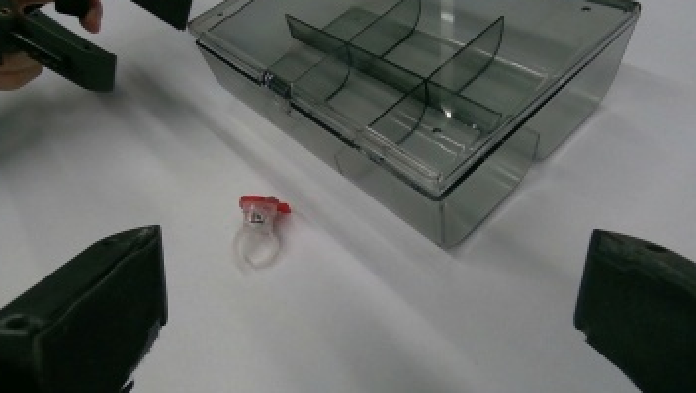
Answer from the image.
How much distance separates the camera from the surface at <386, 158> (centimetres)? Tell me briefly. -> In this image, the depth of the surface at <386, 158> is roughly 16.1 cm.
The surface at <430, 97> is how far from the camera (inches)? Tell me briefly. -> The surface at <430, 97> lies at roughly 8.7 in from the camera.
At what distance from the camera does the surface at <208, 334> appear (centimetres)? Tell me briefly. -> The surface at <208, 334> sits 18.4 cm from the camera.
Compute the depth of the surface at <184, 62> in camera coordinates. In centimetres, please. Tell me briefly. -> From the lens, the surface at <184, 62> is about 32.1 cm away.
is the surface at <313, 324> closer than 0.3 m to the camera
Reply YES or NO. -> YES
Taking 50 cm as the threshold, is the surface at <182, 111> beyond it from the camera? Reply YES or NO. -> NO
